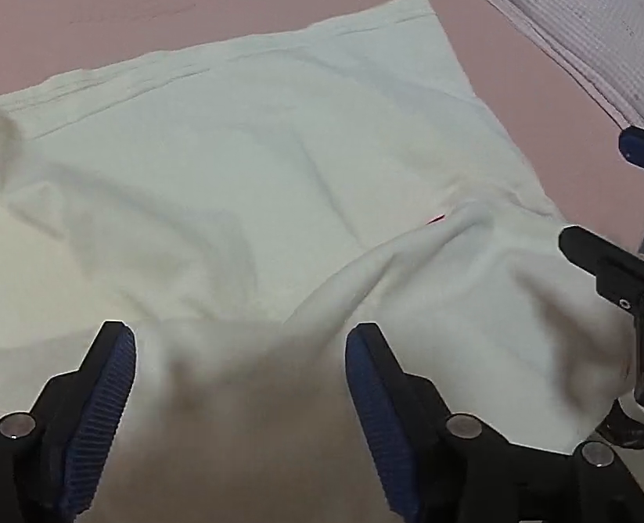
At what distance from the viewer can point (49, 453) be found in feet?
0.212

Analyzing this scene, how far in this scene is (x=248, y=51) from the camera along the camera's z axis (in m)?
0.276

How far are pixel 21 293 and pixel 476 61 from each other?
35.0 centimetres

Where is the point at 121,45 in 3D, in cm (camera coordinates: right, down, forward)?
(-12.4, -13.6, 26.0)

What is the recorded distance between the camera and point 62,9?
10.22 inches

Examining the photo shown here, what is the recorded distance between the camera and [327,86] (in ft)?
0.910

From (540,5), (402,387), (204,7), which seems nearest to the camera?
(402,387)

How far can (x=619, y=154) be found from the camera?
1.185ft

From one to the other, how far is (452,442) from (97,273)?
17.8 centimetres

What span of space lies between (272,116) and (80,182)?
11.3cm

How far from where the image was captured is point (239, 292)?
0.708 ft

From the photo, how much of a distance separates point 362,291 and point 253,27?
20.4 centimetres

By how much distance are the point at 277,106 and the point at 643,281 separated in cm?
21.1

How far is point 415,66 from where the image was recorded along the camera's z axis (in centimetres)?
29.7

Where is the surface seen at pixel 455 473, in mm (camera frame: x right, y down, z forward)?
(23, 35, 72)

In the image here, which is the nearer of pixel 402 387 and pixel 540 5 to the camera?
pixel 402 387

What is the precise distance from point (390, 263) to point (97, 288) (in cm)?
13.0

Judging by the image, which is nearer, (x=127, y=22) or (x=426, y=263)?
(x=426, y=263)

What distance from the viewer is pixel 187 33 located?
279mm

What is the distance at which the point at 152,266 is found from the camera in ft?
0.685

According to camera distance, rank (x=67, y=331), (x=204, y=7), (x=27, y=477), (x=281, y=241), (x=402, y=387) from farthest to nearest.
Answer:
(x=204, y=7) > (x=281, y=241) > (x=67, y=331) > (x=402, y=387) > (x=27, y=477)

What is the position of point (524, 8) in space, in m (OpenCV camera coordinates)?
(0.211, -0.235, 0.393)

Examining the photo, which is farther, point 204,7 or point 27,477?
point 204,7
